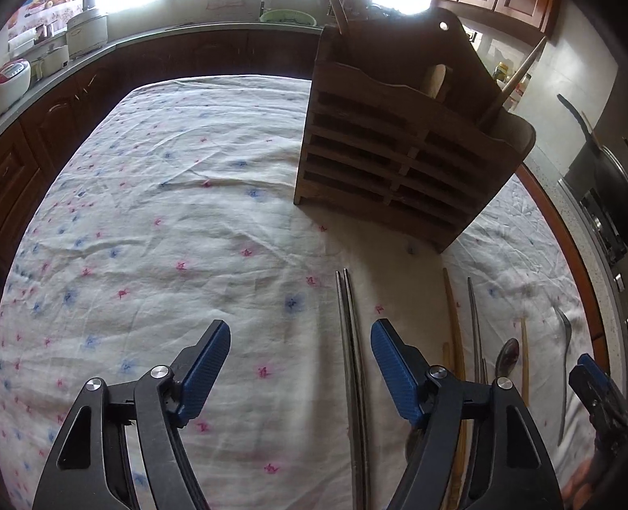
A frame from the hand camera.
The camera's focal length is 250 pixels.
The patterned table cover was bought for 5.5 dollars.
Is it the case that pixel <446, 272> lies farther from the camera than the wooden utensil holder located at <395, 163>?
Yep
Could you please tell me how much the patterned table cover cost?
5.5 dollars
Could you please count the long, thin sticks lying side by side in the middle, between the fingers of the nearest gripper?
Two sticks
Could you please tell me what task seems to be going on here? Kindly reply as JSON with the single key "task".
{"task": "sorting or picking up utensils beside a wooden holder"}
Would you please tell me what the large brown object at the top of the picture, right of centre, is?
It is a slatted wooden utensil holder.
